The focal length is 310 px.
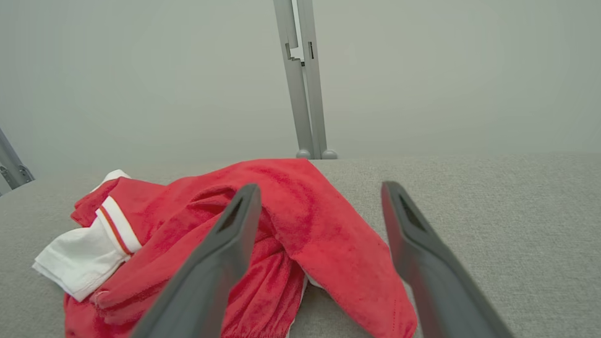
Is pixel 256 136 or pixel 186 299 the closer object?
pixel 186 299

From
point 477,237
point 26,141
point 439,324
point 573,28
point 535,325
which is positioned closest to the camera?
point 439,324

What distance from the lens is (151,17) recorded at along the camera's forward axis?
2.307 ft

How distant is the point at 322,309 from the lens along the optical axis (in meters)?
0.24

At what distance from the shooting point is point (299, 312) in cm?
24.2

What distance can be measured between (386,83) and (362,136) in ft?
0.45

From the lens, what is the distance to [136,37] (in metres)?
0.73

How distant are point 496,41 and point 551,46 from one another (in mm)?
103

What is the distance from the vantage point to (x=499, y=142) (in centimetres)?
67.0

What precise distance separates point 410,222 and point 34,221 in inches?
20.97

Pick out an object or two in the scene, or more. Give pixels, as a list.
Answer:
- garment (261, 243)

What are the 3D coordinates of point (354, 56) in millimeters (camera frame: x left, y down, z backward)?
(-117, -242, -648)

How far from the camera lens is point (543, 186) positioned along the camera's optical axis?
0.34 meters

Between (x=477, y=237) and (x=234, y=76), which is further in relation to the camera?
(x=234, y=76)

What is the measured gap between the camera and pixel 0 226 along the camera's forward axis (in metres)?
0.43

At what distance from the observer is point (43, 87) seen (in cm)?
85.9

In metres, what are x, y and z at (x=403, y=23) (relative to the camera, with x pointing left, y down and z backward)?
(-0.206, -0.290, -0.596)

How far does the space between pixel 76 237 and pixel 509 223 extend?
40.7 centimetres
